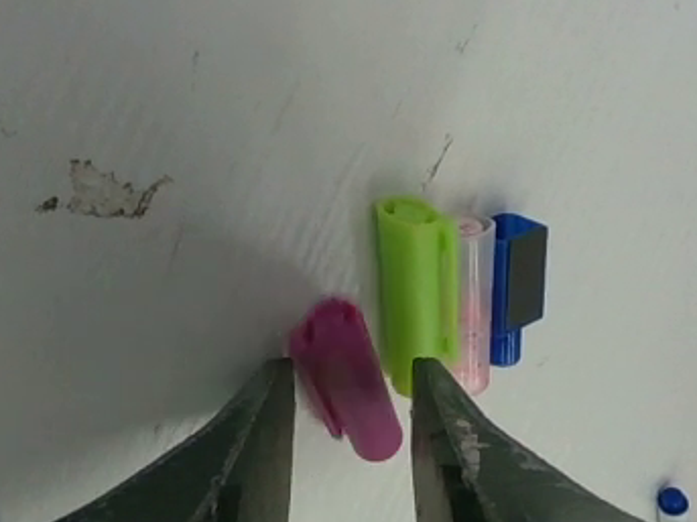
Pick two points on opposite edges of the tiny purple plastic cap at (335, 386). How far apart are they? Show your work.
Actual size ≈ 1.5 cm
Endpoints: (309, 396), (381, 370)
Apparent size = √((381 − 309)² + (396 − 370)²) = 77 px
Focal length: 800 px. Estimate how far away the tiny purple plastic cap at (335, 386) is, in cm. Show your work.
Depth = focal length × actual size ÷ apparent size = 800 × 1.5 ÷ 77 = 15.6 cm
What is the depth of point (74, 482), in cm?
13.0
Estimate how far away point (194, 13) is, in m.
0.12
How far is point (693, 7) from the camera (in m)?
0.18
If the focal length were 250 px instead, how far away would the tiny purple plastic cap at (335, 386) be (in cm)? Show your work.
Depth = focal length × actual size ÷ apparent size = 250 × 1.5 ÷ 77 = 4.9 cm
